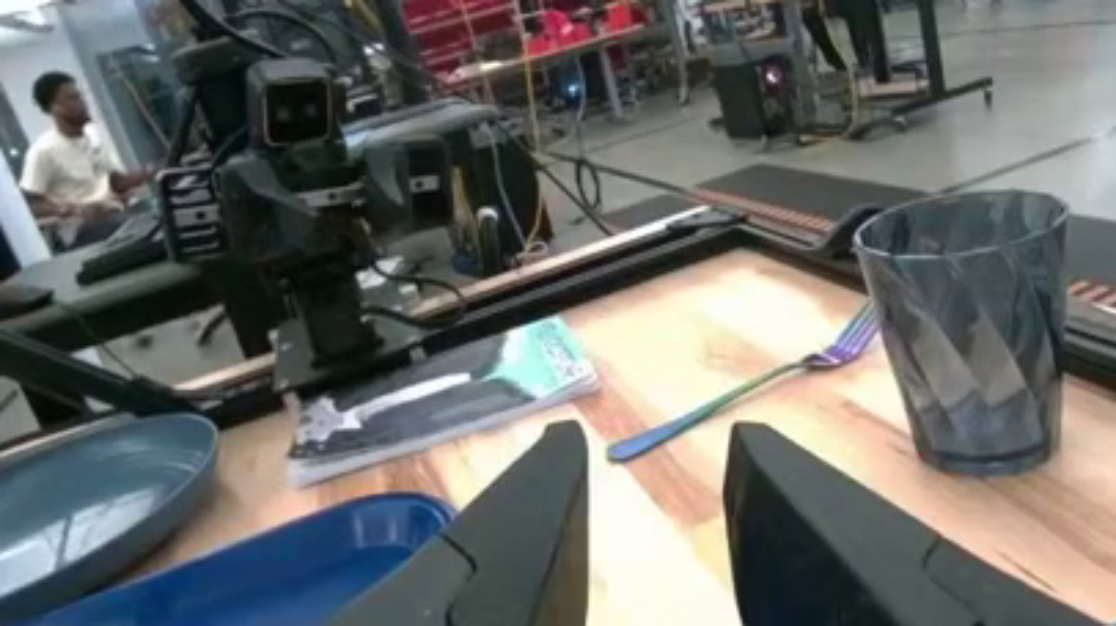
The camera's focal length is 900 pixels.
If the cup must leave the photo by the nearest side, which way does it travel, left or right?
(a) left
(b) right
b
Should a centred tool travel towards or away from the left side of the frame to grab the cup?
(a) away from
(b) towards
a
